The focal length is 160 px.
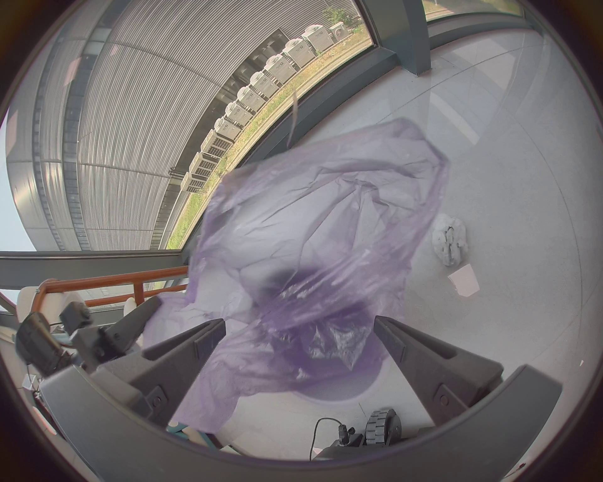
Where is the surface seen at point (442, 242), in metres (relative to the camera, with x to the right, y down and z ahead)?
(0.242, 0.001, 0.225)

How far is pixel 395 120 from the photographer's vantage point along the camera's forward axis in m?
0.319

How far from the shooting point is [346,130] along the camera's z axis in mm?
392

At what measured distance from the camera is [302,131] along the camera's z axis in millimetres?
454

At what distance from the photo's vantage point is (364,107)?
0.360 metres

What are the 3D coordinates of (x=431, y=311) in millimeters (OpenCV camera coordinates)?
(284, 153, 279)

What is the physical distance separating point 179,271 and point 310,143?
1.797 ft

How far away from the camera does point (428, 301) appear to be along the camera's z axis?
11.24 inches

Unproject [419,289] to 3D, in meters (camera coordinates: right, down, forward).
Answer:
(0.257, 0.103, 0.300)

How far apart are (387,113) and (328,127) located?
17.5 centimetres

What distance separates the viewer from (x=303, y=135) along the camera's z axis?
0.465 m

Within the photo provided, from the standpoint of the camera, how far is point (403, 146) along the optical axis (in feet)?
1.018

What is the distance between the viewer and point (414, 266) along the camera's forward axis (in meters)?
0.308

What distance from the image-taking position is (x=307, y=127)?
443 mm
